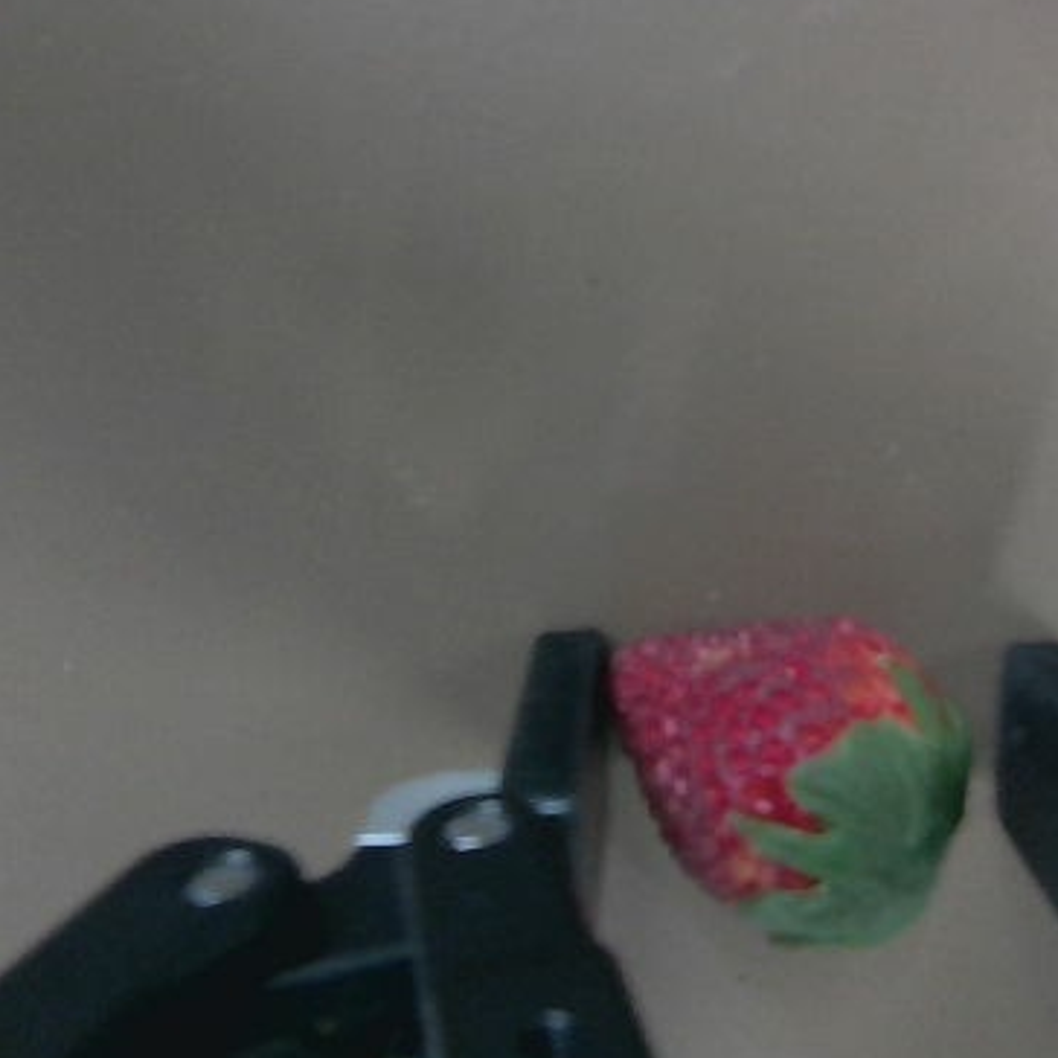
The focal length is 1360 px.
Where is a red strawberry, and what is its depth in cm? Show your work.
Location: (797, 751)
Edges: (642, 791), (967, 776)
Span in pixels = sqrt((967 - 642)^2 + (791 - 776)^2) = 325 px
Actual span: about 3.1 cm
Distance = focal length * actual span / span in pixels = 1360 * 3.1 / 325 = 13.0 cm
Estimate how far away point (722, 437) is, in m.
0.138
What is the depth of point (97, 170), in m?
0.131
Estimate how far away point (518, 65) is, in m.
0.125
